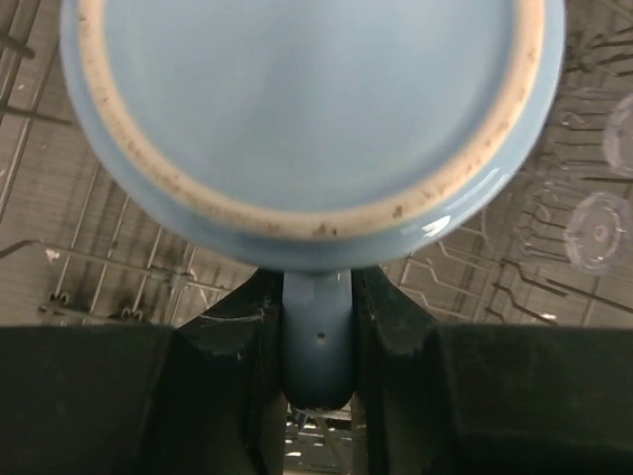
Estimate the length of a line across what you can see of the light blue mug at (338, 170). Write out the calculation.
Actual span ≈ 7.8 cm
Endpoints: (109, 170), (514, 170)
Apparent span = 514 - 109 = 405 px
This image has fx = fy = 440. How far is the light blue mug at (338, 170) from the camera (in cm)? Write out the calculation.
Distance from the camera = focal length * actual span / apparent span = 440 * 7.8 / 405 = 8.5 cm
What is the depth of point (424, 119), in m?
0.08
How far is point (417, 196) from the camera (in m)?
0.08
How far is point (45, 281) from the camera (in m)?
0.34
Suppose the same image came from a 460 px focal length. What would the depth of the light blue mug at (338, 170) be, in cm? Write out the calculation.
Distance from the camera = focal length * actual span / apparent span = 460 * 7.8 / 405 = 8.9 cm
